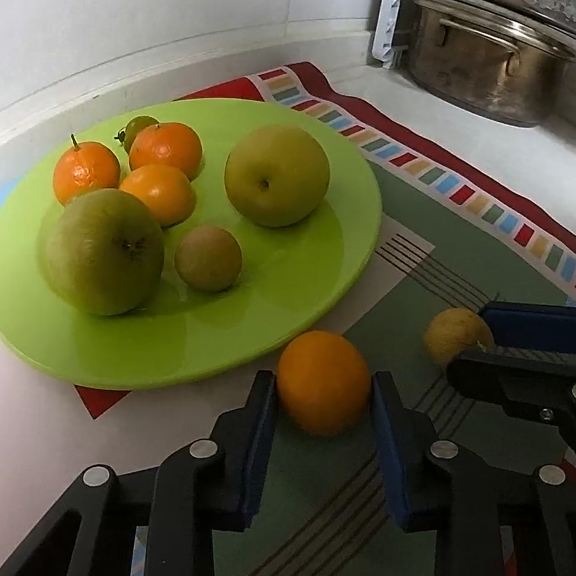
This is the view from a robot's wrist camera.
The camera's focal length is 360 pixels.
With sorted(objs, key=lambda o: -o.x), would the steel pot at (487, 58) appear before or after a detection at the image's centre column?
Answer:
Before
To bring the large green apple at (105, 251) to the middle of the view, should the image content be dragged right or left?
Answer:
Right
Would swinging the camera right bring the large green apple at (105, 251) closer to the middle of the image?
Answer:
No
